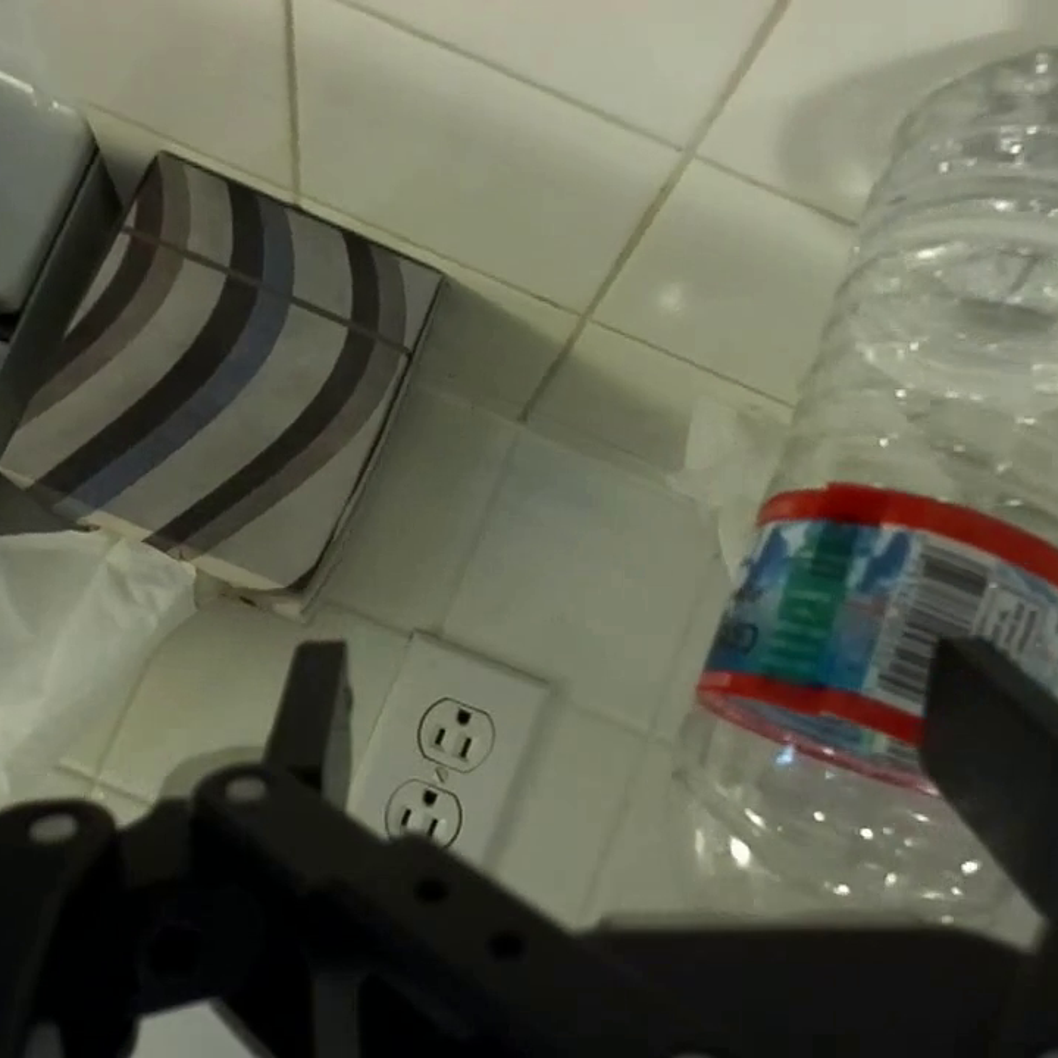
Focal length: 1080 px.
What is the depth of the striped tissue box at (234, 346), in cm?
39.4
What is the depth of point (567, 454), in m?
0.52
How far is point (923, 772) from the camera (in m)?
0.17
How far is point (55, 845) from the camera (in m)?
0.10
